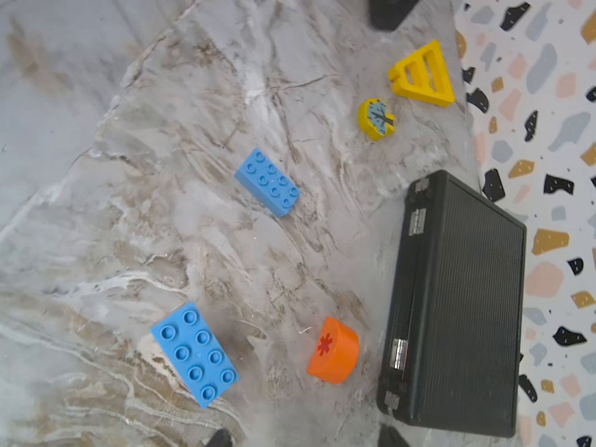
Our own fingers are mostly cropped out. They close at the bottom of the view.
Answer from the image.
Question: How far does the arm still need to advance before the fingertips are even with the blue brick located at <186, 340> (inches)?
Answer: about 4.1 inches

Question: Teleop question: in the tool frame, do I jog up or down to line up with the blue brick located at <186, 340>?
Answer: down

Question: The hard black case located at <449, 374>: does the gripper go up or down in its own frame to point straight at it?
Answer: down

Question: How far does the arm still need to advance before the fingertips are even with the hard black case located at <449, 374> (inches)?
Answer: about 8.4 inches

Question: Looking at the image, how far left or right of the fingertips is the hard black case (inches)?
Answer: right: 6.5 inches

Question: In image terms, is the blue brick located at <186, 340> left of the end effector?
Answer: yes

